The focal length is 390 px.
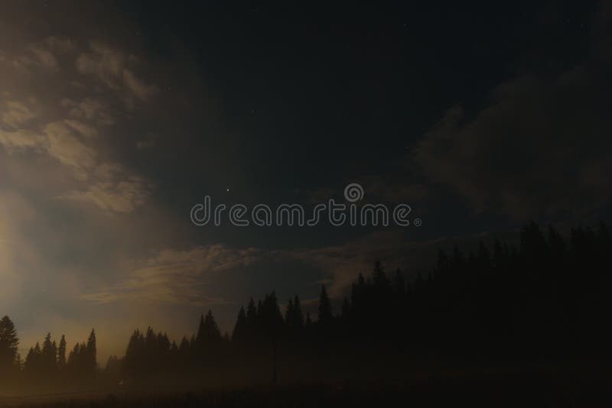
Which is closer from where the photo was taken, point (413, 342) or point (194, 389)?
point (194, 389)

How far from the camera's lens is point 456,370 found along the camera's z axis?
39.8 meters

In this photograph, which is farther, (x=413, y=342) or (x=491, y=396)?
(x=413, y=342)

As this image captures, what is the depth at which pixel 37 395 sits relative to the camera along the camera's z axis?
258 feet

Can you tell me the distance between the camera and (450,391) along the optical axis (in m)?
22.8

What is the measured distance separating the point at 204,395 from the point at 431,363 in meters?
45.9

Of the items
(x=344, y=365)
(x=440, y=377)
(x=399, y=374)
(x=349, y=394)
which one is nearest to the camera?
(x=349, y=394)

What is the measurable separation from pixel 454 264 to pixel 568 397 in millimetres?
45425

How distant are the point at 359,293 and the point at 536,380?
176 ft

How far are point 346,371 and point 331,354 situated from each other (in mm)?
10227

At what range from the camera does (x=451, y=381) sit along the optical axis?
24.9 m

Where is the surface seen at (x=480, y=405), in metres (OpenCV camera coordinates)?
(9.52, 11.02, 21.58)

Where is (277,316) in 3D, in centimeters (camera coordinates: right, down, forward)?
(-572, 2251, 7869)

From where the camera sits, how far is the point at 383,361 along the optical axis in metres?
68.0

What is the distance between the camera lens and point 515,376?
89.1ft

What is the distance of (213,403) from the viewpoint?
21.0 meters

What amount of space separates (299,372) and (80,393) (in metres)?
38.2

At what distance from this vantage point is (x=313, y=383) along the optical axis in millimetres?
25703

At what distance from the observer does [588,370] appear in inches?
1233

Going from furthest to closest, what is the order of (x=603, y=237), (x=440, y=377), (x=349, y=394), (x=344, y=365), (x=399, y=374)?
(x=344, y=365), (x=603, y=237), (x=399, y=374), (x=440, y=377), (x=349, y=394)

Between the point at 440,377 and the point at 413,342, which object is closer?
the point at 440,377

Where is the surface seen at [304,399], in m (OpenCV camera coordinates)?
(-0.10, 10.37, 20.94)

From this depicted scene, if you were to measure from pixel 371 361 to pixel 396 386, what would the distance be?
5011 centimetres
